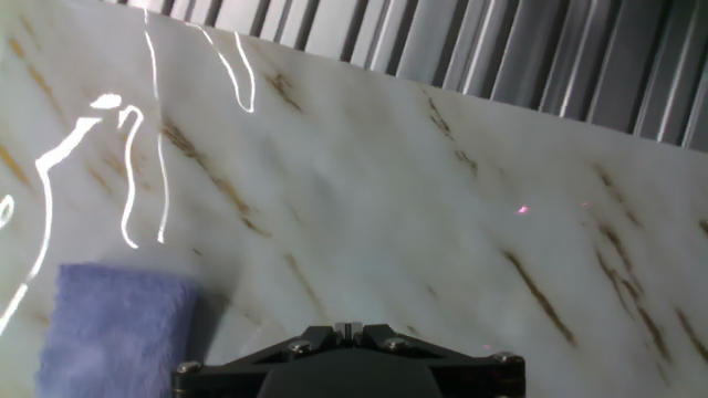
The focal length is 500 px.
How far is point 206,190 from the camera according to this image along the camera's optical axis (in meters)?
0.416

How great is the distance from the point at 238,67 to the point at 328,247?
0.168 metres

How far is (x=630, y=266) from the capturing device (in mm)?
395

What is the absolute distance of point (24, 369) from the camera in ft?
1.360

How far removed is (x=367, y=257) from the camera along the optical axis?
0.406m

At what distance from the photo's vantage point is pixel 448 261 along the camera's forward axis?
402 mm

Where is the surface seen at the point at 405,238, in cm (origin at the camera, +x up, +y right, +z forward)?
(-3.5, 3.9, 40.5)

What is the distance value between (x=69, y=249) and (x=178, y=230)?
94mm

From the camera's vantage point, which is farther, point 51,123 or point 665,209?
point 51,123

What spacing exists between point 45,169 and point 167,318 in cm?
17.4

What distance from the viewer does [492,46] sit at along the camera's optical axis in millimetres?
413

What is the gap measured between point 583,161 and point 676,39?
0.126m

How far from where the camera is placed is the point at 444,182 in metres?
0.406

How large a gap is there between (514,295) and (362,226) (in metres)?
0.133

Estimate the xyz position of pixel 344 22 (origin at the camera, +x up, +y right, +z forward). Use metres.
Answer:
(0.144, -0.011, 0.421)

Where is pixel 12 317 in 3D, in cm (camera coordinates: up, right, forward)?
(-10.3, -28.8, 41.8)

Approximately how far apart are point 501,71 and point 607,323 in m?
0.217

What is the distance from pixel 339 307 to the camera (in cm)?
40.5

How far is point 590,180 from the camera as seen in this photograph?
40.0 cm
